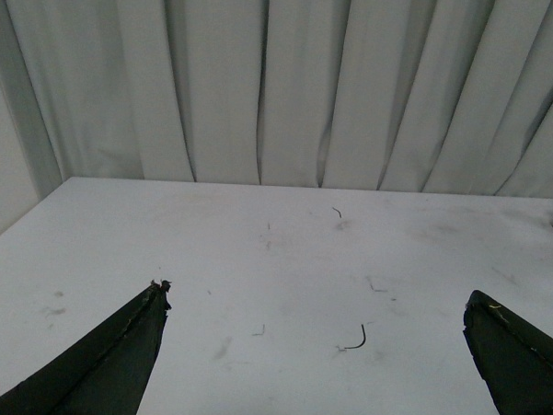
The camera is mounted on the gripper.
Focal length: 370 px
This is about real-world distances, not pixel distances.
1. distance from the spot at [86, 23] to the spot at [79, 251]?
33.1 centimetres
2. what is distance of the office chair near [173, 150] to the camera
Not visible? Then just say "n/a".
n/a
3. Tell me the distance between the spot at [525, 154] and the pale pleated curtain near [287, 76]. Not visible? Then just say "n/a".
43.9 centimetres
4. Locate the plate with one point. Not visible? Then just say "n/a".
n/a
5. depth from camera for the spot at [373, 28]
51.4 centimetres
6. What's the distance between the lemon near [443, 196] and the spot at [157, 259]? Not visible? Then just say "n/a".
n/a
